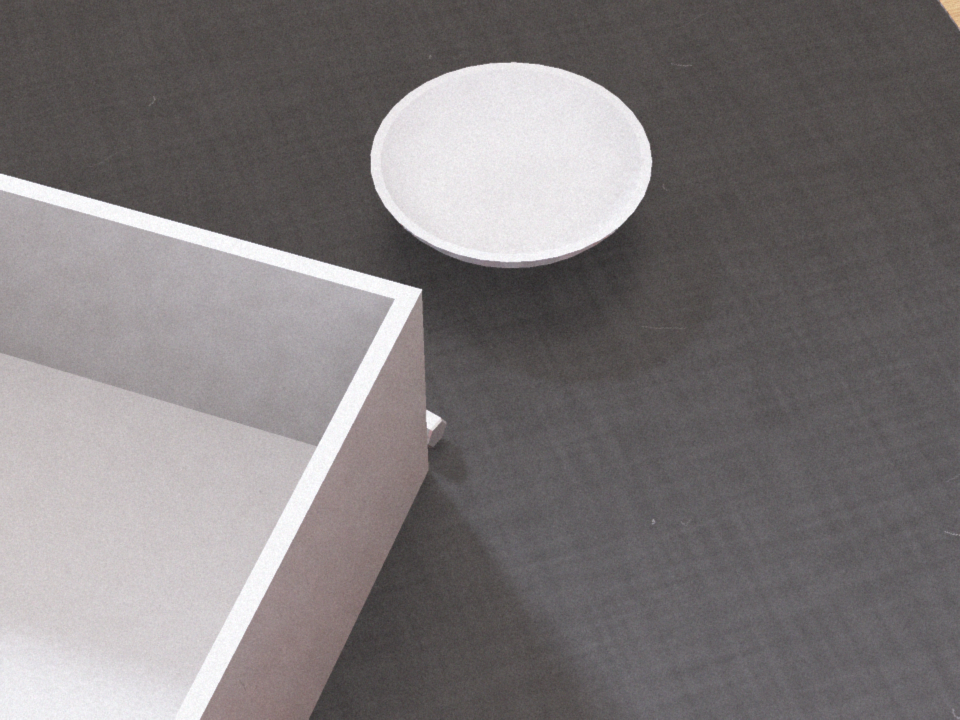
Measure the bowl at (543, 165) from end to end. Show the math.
Real span ≈ 8.4 cm
Opposite edges: (371, 165), (650, 165)
Span in the image = 650 - 371 = 279 px
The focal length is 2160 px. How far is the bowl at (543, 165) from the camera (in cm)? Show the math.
Distance from the camera = focal length * real span / span in the image = 2160 * 8.4 / 279 = 65.0 cm
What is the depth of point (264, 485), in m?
0.593
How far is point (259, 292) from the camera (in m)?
0.559
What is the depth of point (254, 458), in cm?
59.9
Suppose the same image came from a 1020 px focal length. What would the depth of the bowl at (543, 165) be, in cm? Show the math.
Distance from the camera = focal length * real span / span in the image = 1020 * 8.4 / 279 = 30.7 cm
